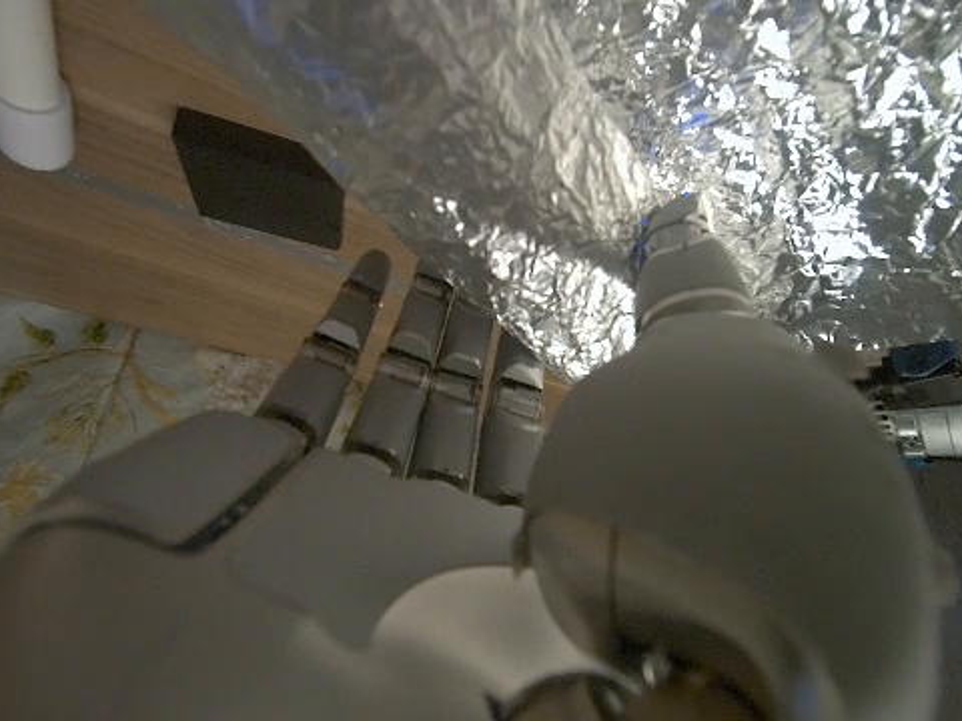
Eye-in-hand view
The black package measures 6.2 cm across.
Relative to the camera, the black package sits at a depth of 26.5 cm.
